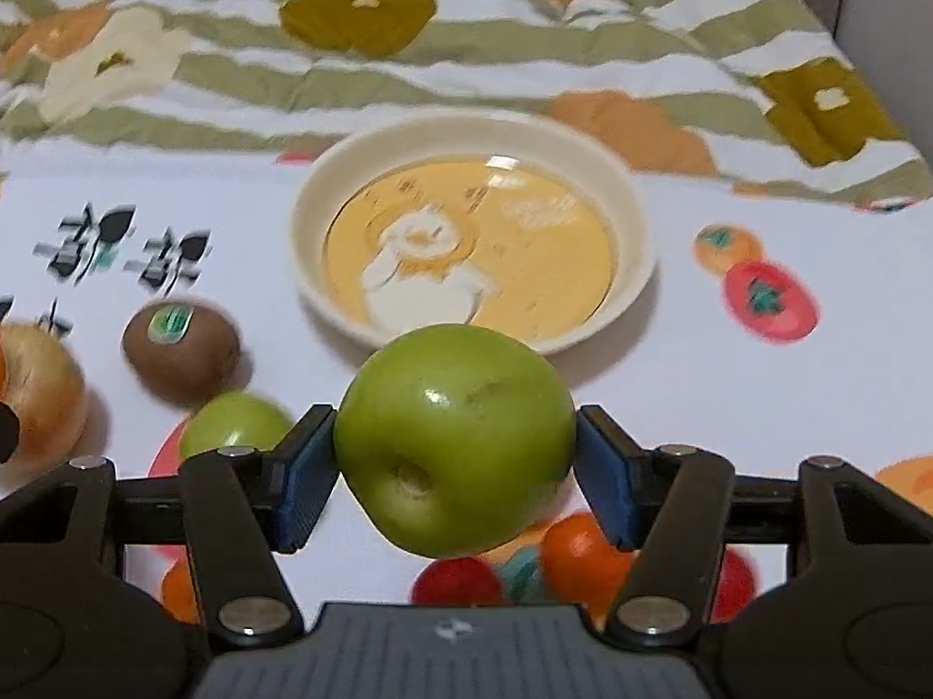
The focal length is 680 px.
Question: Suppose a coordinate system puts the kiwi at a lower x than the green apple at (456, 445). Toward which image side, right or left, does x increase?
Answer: Right

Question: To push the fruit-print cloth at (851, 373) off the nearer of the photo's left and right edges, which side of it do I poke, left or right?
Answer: Left

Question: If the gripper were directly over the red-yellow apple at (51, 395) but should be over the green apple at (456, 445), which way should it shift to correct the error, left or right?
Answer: Right

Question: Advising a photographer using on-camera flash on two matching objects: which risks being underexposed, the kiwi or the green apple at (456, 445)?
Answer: The kiwi

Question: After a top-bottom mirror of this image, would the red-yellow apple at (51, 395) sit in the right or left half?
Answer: Left

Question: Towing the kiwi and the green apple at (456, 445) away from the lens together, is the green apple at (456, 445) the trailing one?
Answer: Yes

